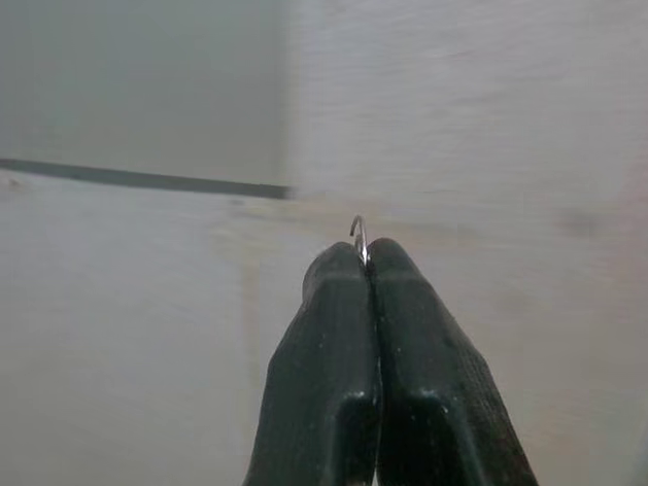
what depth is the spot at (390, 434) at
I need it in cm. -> 6 centimetres
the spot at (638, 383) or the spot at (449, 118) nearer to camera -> the spot at (449, 118)
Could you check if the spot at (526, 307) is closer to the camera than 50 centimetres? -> yes
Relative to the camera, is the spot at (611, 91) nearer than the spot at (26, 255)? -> yes
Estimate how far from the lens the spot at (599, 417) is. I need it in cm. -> 30 centimetres
